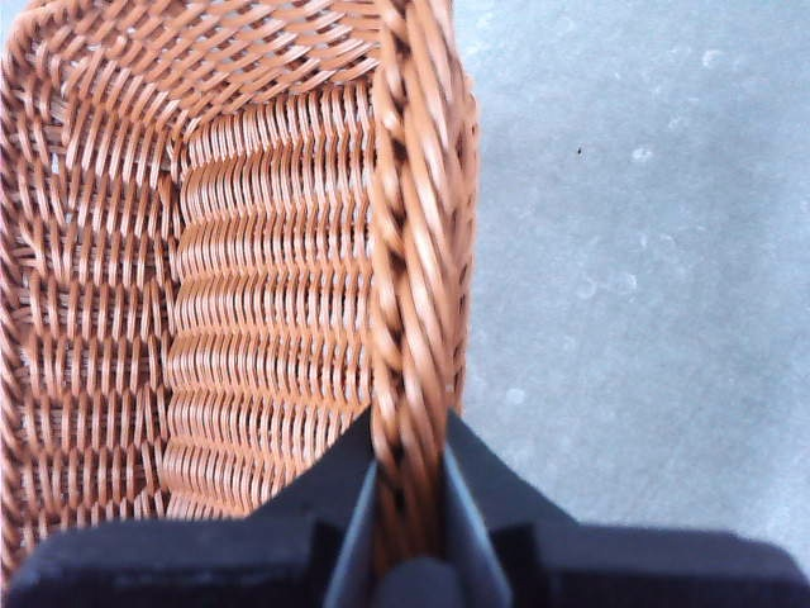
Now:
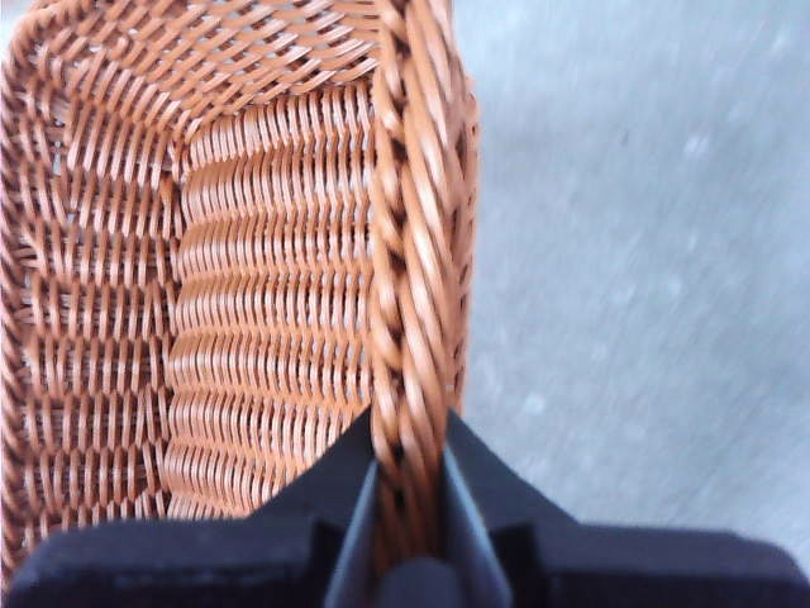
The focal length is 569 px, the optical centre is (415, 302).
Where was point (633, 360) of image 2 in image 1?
[600, 349]
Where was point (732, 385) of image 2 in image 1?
[688, 366]
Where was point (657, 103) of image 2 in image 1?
[607, 119]
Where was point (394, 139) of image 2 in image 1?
moved
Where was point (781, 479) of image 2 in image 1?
[738, 446]
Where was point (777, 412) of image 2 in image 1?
[730, 387]
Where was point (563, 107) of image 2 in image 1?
[524, 126]
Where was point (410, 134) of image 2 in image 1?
moved
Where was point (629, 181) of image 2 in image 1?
[586, 190]
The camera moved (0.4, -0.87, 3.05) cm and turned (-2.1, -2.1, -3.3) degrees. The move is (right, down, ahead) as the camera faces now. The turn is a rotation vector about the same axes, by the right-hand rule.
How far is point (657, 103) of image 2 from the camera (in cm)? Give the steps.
In image 1: (607, 119)
Lens distortion: small
With the camera's turn undone = (607, 119) rotated by (2.1, 2.1, 3.3) degrees = (644, 105)
Parallax in x = 644 - 657 = -13 px
Pixels from centre = 644 - 415 = 229 px
Depth = (focal length * move right - pixels from centre * move ahead) / parallax = (569 * 0.4 - 229 * 3.05) / (-13) = (227.6 - 698.45) / (-13) = -470.85 / (-13) = 36.2 cm
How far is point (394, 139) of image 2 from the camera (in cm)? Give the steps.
In image 1: it moved, so can't triangulate
Estimated depth ~ 10.1 cm
